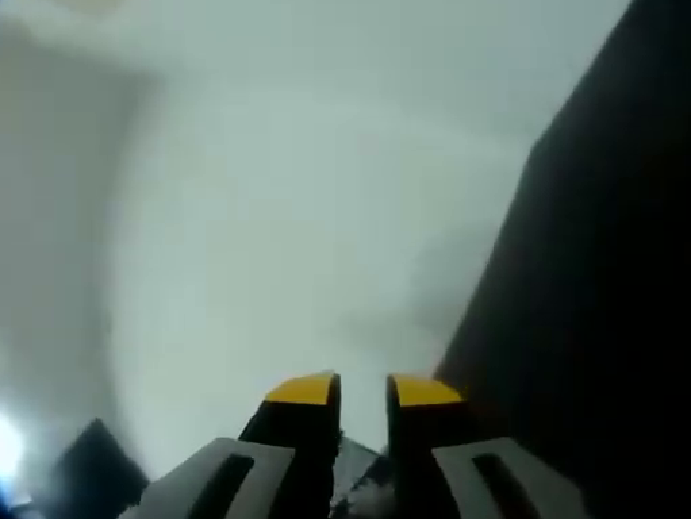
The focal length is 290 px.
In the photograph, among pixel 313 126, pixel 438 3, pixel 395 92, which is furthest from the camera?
pixel 313 126

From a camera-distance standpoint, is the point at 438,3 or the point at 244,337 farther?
the point at 244,337

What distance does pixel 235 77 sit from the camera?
660 mm

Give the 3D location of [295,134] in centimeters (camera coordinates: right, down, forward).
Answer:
(-12.9, -31.2, 66.2)

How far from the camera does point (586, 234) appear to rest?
0.138m

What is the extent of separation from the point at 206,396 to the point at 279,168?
2.687 ft

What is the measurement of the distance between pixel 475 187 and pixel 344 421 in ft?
2.163

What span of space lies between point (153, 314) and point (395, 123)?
42.34 inches

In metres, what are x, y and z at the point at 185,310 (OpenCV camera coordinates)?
(-0.538, 0.176, 0.847)

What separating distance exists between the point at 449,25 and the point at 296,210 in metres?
0.521

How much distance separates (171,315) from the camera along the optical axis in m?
0.884

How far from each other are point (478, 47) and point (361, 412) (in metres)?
0.789

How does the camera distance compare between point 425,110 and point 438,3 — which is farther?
point 425,110

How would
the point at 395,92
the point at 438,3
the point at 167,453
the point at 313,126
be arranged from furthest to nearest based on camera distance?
1. the point at 167,453
2. the point at 313,126
3. the point at 395,92
4. the point at 438,3

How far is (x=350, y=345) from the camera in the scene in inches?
25.74

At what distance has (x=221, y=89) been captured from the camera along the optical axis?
74.6cm

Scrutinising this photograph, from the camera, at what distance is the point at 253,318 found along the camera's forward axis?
2.438 feet

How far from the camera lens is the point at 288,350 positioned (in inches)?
28.08

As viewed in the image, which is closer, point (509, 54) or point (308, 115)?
point (509, 54)

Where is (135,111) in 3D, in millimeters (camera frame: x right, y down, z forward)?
(-999, -669, 936)

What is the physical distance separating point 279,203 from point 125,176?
2.998 ft

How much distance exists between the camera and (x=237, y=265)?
29.53 inches

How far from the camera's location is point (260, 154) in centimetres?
70.3
